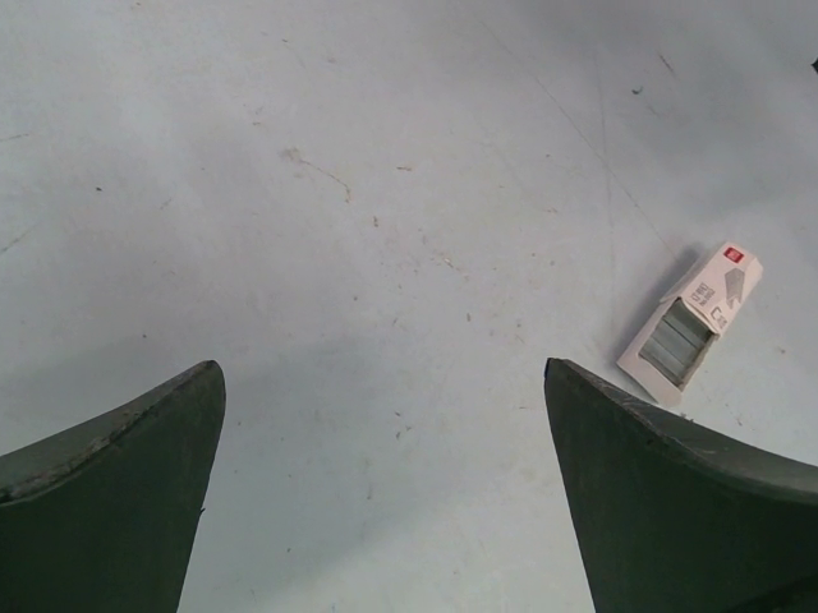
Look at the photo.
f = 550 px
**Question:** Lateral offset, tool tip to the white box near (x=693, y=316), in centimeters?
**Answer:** right 15.1

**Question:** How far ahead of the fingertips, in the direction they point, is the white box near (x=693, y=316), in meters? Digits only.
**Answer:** 0.086

